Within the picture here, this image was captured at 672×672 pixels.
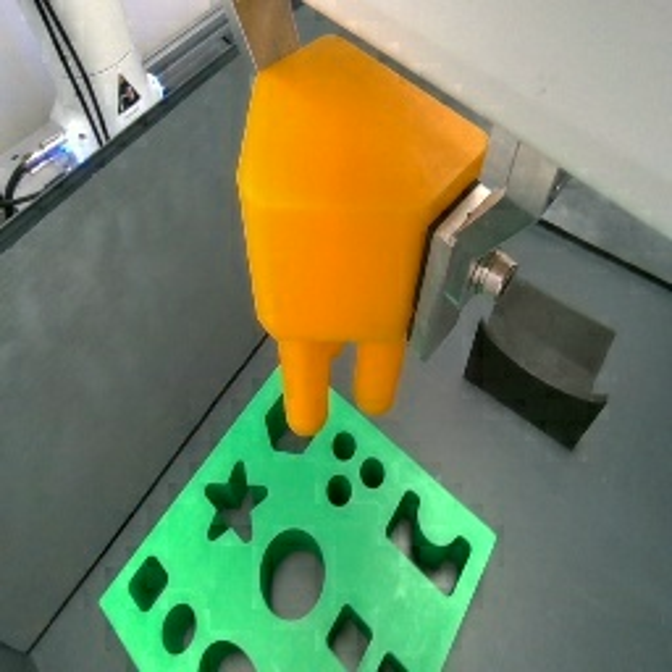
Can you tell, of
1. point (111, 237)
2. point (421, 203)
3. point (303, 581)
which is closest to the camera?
point (421, 203)

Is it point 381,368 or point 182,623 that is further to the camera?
point 182,623

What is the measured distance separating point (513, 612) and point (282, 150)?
0.365 metres

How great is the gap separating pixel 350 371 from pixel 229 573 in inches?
8.21

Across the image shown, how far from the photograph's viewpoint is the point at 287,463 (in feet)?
1.214

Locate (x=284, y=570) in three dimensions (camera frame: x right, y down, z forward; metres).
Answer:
(-0.039, 0.158, 0.372)

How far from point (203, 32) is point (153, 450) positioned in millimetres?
768

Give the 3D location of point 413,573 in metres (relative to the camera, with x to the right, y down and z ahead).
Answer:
(0.067, 0.139, 0.323)

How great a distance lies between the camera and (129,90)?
54.4 cm

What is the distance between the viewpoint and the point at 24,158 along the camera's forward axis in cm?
57.5

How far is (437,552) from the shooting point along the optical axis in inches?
13.51

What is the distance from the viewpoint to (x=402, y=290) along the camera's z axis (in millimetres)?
121

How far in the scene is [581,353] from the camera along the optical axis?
0.446m

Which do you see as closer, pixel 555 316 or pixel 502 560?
pixel 502 560

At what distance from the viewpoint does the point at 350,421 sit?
1.265 ft

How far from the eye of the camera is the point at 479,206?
10.3cm

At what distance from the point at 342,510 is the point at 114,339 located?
0.251 meters
